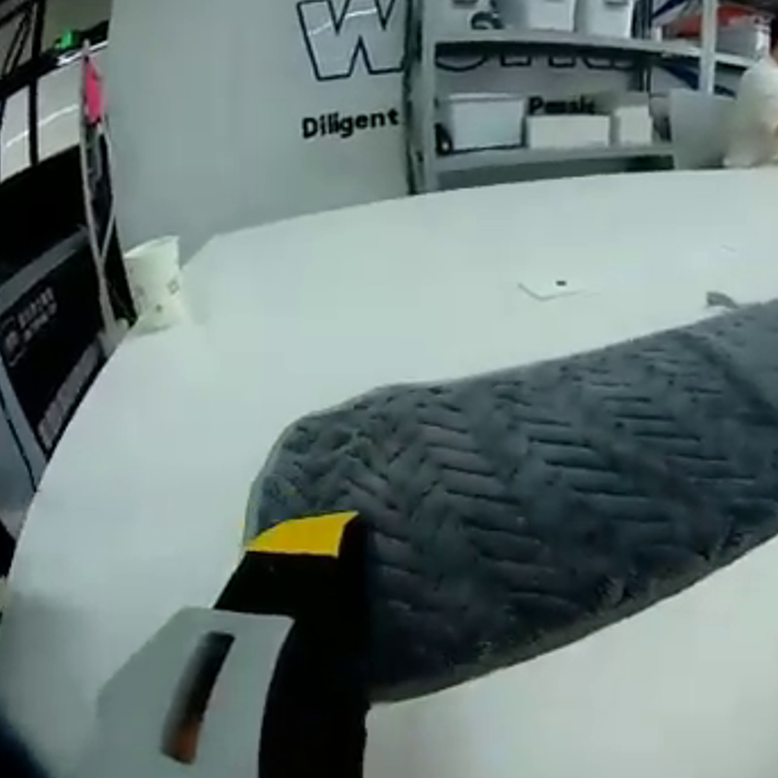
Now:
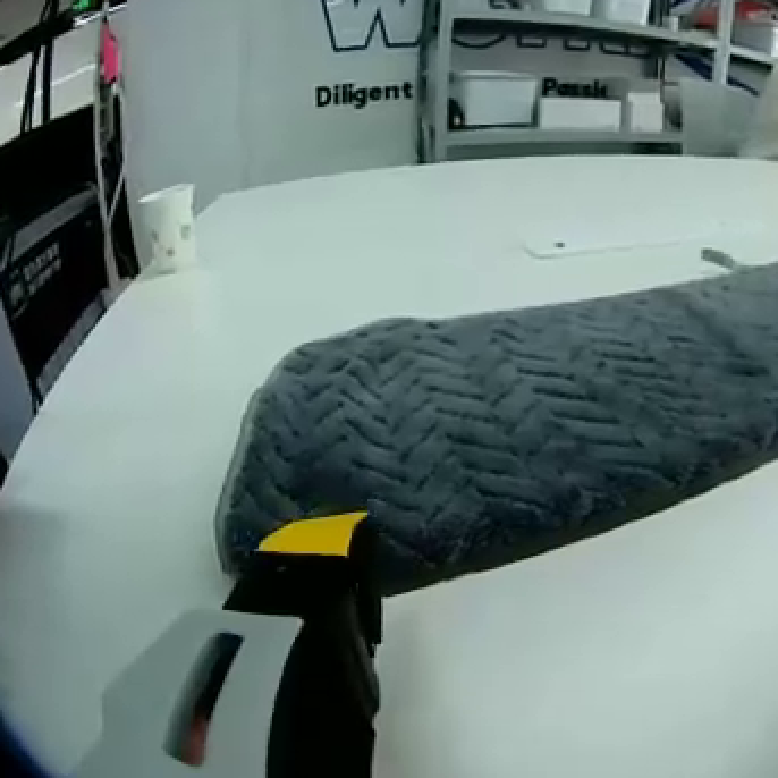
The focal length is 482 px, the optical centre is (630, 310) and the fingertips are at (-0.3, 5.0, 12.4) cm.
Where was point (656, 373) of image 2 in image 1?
[677, 432]
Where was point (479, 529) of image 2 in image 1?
[508, 629]
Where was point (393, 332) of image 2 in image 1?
[395, 402]
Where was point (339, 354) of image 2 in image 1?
[340, 428]
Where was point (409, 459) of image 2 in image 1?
[425, 550]
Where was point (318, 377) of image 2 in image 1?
[320, 456]
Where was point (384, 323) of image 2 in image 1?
[384, 392]
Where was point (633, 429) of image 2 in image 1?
[658, 501]
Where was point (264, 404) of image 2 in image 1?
[267, 496]
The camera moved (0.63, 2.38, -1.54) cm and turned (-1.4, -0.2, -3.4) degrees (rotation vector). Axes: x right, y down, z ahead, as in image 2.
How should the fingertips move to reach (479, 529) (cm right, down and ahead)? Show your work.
Match in image 1: (508, 629)
Lens distortion: too large to triangulate
Depth by eye ≈ 14.9 cm
Right of the camera ≈ -5.2 cm
Down from the camera ≈ 7.6 cm
From the fingertips = (right, down, depth) - fingertips = (-5.2, 7.6, 14.9) - (-0.3, 5.0, 12.4) = (-4.9, 2.6, 2.5) cm
Between the fingers? no
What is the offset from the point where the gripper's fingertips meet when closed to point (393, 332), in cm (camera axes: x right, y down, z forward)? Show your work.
Match in image 1: (395, 402)
Lens distortion: too large to triangulate
Depth by eye ≈ 25.8 cm
Right of the camera ≈ -13.9 cm
Down from the camera ≈ 1.3 cm
From the fingertips = (right, down, depth) - fingertips = (-13.9, 1.3, 25.8) - (-0.3, 5.0, 12.4) = (-13.6, -3.7, 13.4) cm
Between the fingers? no
